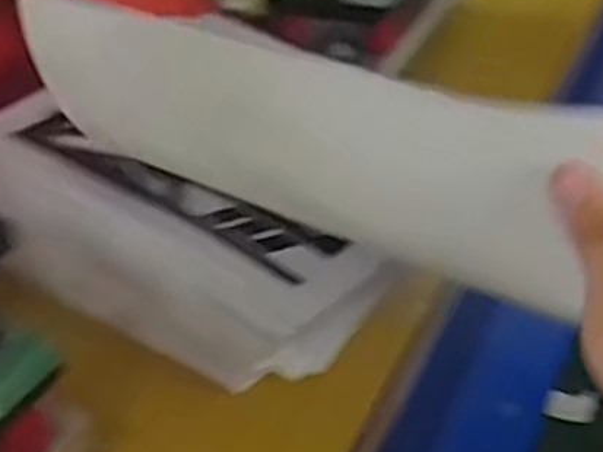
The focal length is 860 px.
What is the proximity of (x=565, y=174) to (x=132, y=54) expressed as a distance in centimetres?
21.8

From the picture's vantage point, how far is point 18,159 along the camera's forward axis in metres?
0.59

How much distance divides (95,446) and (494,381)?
0.28 metres

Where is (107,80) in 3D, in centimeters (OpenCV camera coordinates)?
(-10.0, -7.5, 45.0)

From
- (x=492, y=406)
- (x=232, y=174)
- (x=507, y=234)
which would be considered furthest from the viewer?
(x=492, y=406)

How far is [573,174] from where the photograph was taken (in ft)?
1.02

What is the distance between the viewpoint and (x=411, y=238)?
1.349 ft

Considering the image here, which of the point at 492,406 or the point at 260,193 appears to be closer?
the point at 260,193

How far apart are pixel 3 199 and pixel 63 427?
6.90 inches

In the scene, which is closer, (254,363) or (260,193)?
(260,193)

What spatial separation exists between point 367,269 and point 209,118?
0.13m

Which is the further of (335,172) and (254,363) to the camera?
(254,363)

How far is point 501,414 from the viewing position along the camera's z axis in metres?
0.62

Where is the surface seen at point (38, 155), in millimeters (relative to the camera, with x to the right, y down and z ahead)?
(-177, -48, 587)

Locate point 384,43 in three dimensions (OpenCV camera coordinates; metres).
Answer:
(0.089, -0.196, 0.933)

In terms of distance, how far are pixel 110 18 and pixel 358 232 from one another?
15.9 cm

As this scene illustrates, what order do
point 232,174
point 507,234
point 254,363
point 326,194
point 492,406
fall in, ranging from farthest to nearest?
1. point 492,406
2. point 254,363
3. point 232,174
4. point 326,194
5. point 507,234

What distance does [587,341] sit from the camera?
34.0cm

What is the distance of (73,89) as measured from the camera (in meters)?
0.47

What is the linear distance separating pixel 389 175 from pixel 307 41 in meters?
0.46

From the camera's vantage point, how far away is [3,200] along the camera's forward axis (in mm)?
578

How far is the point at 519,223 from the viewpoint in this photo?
1.195ft

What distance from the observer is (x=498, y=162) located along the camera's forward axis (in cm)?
33.0
